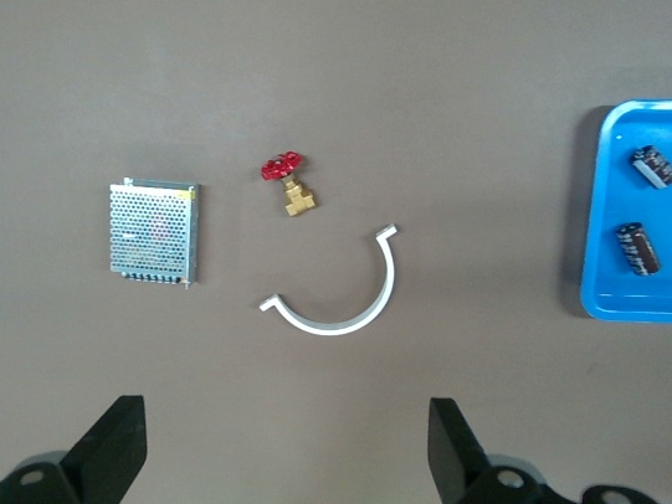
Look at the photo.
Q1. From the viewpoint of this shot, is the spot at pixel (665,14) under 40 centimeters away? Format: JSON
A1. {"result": false}

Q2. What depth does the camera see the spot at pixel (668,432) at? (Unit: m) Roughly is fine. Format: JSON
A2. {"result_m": 0.67}

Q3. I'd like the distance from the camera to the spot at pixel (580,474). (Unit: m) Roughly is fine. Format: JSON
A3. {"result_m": 0.68}

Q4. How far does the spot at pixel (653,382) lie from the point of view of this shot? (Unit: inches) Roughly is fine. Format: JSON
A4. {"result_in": 26}

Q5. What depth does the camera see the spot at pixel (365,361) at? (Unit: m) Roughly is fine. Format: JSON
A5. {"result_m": 0.65}

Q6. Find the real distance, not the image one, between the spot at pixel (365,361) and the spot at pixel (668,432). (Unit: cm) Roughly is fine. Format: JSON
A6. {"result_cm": 42}

